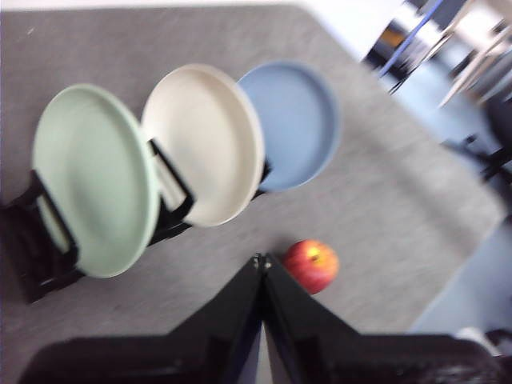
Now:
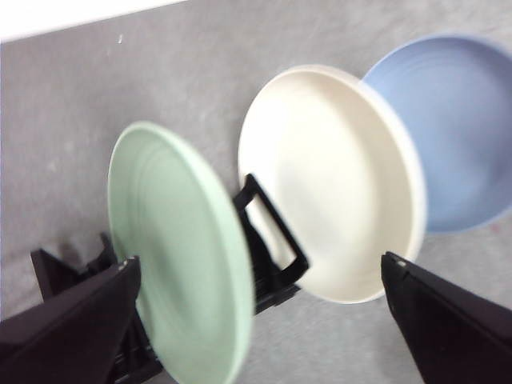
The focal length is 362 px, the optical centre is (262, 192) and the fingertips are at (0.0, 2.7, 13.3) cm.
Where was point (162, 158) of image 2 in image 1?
[92, 112]
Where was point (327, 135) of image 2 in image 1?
[208, 113]
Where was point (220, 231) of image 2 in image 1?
[140, 149]
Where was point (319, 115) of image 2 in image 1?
[202, 100]
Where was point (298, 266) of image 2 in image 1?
[187, 202]
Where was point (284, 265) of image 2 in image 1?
[176, 206]
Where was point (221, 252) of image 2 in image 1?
[139, 165]
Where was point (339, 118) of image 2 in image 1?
[215, 102]
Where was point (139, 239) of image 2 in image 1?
[61, 178]
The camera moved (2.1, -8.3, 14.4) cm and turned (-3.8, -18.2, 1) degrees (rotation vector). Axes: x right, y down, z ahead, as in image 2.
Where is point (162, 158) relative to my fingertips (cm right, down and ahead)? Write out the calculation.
Same point in image 1: (92, 112)
Lens distortion: small
Without the rotation = (92, 112) rotated by (3.8, 18.2, -1) degrees = (215, 96)
Disparity in y = 96 − 158 = -62 px
Pixels from centre = 96 − 192 = -96 px
Depth = (focal length × move down − pixels from centre × move ahead) ÷ disparity = (362 × (-8.3) − (-96) × 14.4) ÷ (-62) = (-3004.6 − (-1382.4)) ÷ (-62) = -1622.2 ÷ (-62) = 26.2 cm
Right of the camera = (x − centre x) × depth ÷ focal length = (162 − 262) × 26.2 ÷ 362 = -7.2 cm
Down from the camera = (y − centre y) × depth ÷ focal length = (158 − 192) × 26.2 ÷ 362 = -2.5 cm
From the fingertips = (right, down, depth) − fingertips = (-7.2, -2.5, 26.2) − (0.0, 2.7, 13.3) = (-7.2, -5.2, 12.9) cm
Between the fingers? no
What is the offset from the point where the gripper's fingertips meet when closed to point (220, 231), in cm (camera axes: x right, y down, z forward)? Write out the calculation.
Same point in image 1: (140, 149)
Lens distortion: small
Without the rotation = (140, 149) rotated by (3.8, 18.2, -1) degrees = (258, 128)
Disparity in y = 128 − 231 = -103 px
Pixels from centre = 128 − 192 = -64 px
Depth = (focal length × move down − pixels from centre × move ahead) ÷ disparity = (362 × (-8.3) − (-64) × 14.4) ÷ (-103) = (-3004.6 − (-921.6)) ÷ (-103) = -2083 ÷ (-103) = 20.2 cm
Right of the camera = (x − centre x) × depth ÷ focal length = (220 − 262) × 20.2 ÷ 362 = -2.3 cm
Down from the camera = (y − centre y) × depth ÷ focal length = (231 − 192) × 20.2 ÷ 362 = 2.2 cm
From the fingertips = (right, down, depth) − fingertips = (-2.3, 2.2, 20.2) − (0.0, 2.7, 13.3) = (-2.3, -0.5, 6.9) cm
Between the fingers? no
